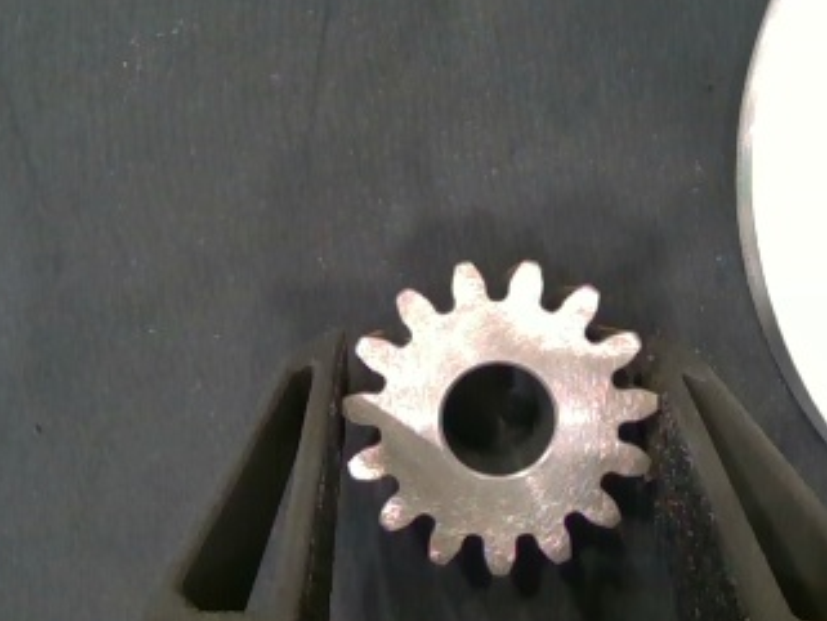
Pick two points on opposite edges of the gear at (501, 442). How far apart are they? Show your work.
Physical size ~ 3.9 cm
Edges: (501, 300), (501, 573)
Size in pixels = 573 - 300 = 273 px
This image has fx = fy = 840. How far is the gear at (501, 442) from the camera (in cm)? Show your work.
Distance from the camera = focal length * physical size / size in pixels = 840 * 3.9 / 273 = 12.0 cm
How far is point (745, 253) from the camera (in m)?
0.128
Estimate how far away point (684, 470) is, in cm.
10.2
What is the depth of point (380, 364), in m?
0.117
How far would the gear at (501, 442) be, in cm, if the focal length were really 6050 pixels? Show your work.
Distance from the camera = focal length * physical size / size in pixels = 6050 * 3.9 / 273 = 86.4 cm
